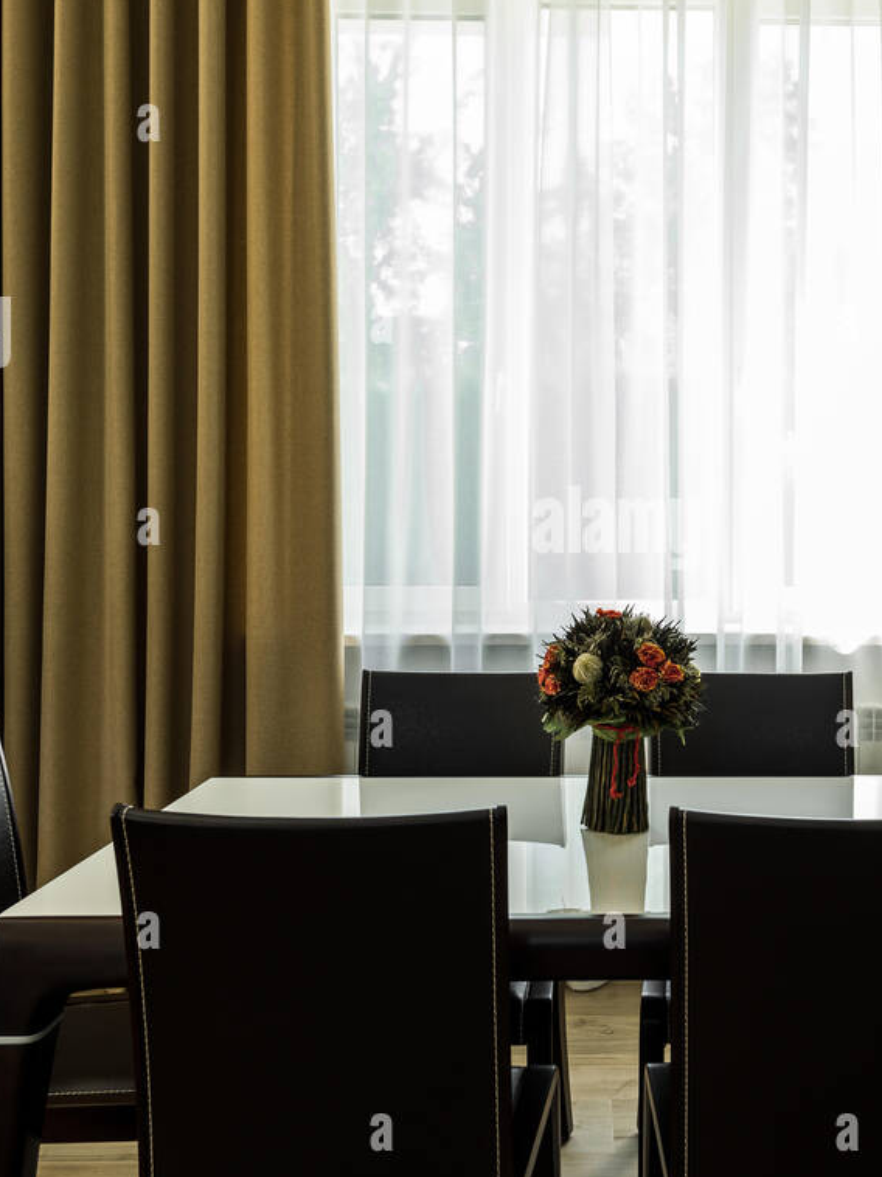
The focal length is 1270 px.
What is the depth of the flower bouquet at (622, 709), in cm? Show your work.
Endpoints: (615, 609), (615, 836)
True span: about 30.0 cm
Span in the image = 836 - 609 = 227 px
Distance = focal length * true span / span in the image = 1270 * 30.0 / 227 = 167.8 cm
